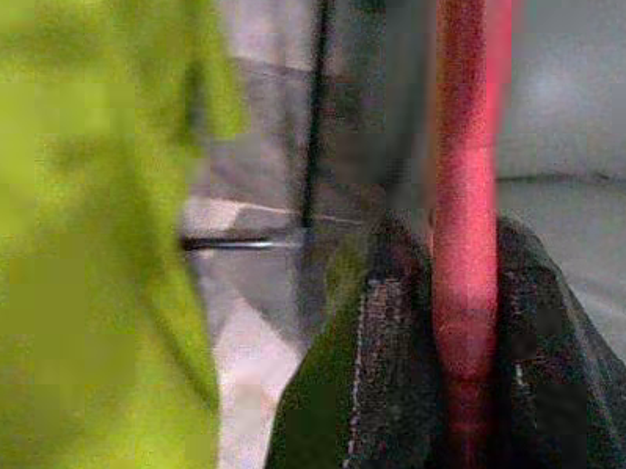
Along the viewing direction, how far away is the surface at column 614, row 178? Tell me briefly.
Close to 16.9 inches.
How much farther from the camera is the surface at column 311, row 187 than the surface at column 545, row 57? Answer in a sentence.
It's 16.1 inches farther away.
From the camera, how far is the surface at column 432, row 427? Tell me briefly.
Somewhere near 2.4 inches.
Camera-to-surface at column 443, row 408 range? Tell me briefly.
2.5 inches.
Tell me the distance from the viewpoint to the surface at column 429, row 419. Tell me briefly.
Approximately 2.4 inches.
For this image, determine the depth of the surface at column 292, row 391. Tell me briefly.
Around 2.6 inches.
